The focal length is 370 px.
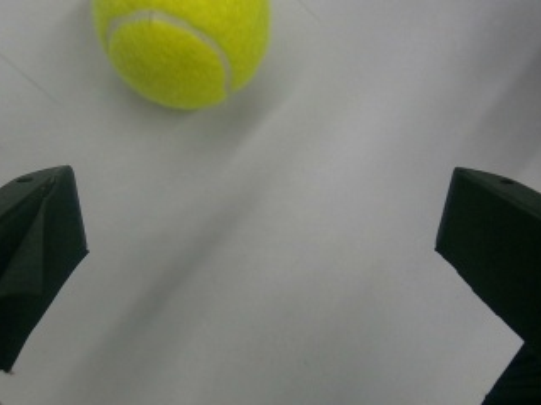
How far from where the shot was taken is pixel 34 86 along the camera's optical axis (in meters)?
0.16

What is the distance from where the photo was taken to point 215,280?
179 mm

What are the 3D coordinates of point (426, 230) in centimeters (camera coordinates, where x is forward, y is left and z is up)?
(20.9, -8.6, -1.5)

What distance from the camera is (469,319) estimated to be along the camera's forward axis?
0.21m

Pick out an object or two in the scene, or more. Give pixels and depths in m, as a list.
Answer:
- loose tennis ball (183, 48): 0.120 m

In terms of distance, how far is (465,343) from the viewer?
215 mm

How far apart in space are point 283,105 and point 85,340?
148 mm

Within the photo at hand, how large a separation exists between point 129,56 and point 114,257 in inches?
3.61

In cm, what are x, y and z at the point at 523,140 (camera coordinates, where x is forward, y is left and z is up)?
(22.5, -14.8, 3.6)

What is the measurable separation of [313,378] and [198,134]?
13.9 cm

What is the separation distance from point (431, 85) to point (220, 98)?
0.13 m

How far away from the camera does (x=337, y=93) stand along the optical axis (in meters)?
0.20

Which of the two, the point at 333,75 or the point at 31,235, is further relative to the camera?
the point at 333,75

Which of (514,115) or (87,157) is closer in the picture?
(87,157)

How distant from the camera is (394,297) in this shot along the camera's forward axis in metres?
0.20

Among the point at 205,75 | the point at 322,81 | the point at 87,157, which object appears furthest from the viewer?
the point at 322,81

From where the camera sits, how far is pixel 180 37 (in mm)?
118

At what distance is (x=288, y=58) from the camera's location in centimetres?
18.9
